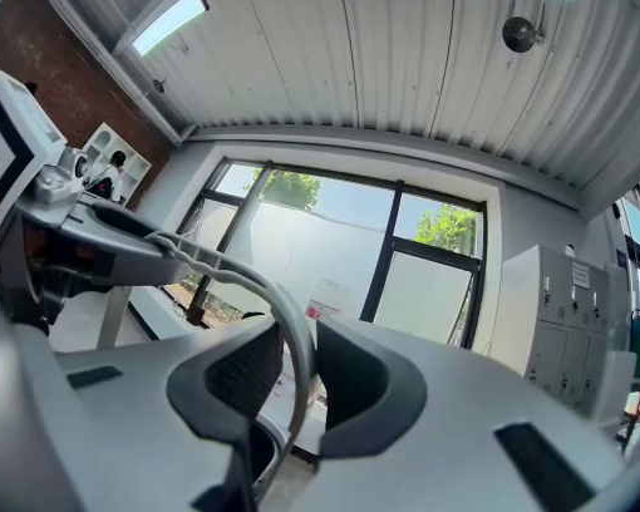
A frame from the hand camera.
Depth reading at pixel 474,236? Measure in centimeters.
approximately 162 cm
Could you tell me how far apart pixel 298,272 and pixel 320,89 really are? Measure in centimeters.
approximately 180 cm
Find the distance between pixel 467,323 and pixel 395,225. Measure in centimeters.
approximately 108 cm
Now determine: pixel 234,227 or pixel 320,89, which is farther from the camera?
pixel 234,227
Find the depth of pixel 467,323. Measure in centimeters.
approximately 140 cm
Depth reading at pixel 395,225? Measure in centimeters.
approximately 177 cm
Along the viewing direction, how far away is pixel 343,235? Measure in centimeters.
approximately 188 cm
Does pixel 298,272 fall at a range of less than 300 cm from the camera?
yep
